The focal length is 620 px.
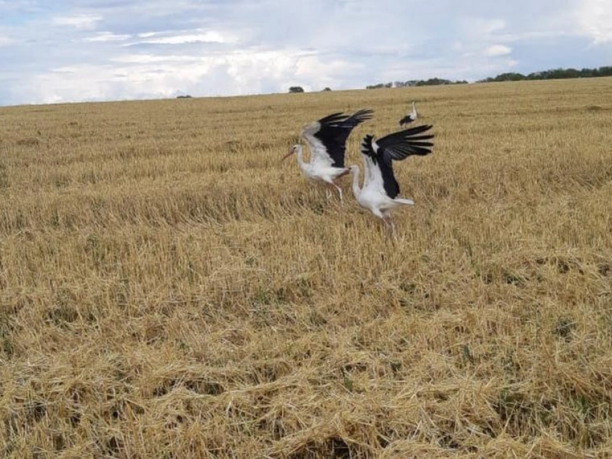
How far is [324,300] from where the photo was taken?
4.84 metres

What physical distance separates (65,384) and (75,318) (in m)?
1.23

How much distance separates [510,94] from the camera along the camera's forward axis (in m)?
30.3

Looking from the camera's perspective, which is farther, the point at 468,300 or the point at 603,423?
the point at 468,300

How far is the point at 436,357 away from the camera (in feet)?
12.5

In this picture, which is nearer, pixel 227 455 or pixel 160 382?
pixel 227 455

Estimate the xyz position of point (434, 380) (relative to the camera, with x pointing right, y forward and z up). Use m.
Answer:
(0.74, 3.60, -0.86)

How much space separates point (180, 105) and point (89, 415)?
34.0 metres

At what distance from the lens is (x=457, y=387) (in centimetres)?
346

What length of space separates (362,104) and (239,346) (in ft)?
84.2

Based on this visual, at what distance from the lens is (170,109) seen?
103 feet

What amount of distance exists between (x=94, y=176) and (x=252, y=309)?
269 inches

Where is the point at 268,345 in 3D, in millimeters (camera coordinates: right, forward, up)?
(-244, 4033, -752)

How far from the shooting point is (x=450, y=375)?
3.64 m

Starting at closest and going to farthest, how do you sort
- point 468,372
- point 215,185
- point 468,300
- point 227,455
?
1. point 227,455
2. point 468,372
3. point 468,300
4. point 215,185

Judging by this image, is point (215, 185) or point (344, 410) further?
point (215, 185)

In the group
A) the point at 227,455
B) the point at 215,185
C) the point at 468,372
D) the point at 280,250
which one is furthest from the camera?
the point at 215,185

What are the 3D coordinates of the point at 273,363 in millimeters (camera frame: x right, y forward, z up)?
(-203, 3837, -829)

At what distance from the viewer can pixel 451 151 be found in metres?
11.2

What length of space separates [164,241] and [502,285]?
11.1 feet

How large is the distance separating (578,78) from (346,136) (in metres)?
60.5

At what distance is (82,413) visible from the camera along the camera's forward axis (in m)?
3.37

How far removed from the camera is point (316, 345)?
13.2ft
